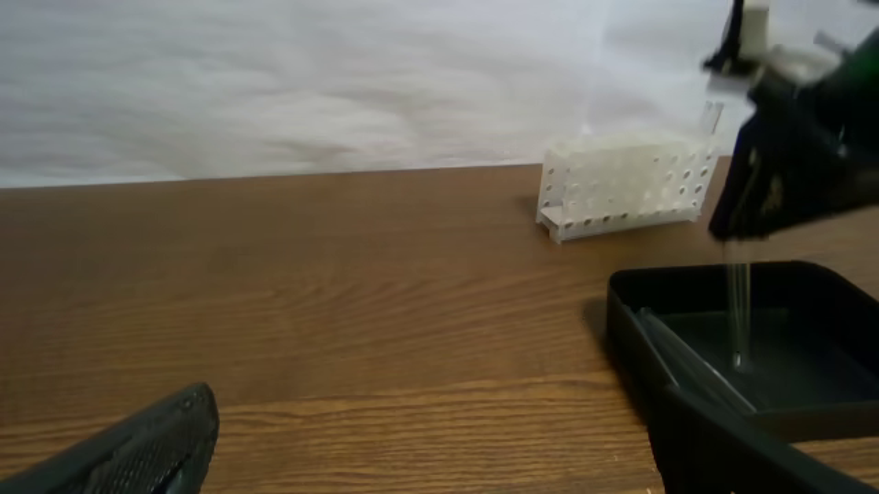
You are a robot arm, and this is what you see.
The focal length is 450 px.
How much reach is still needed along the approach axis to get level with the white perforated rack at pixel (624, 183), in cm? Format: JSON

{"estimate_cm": 36.0}

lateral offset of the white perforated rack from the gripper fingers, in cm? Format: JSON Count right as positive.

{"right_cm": 18.2}

